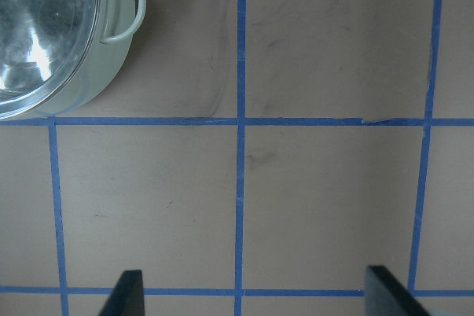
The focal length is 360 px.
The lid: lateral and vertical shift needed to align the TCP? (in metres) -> Centering the claw on the lid means moving it 0.213 m to the left and 0.180 m up.
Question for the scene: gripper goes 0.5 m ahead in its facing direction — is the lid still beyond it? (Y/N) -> N
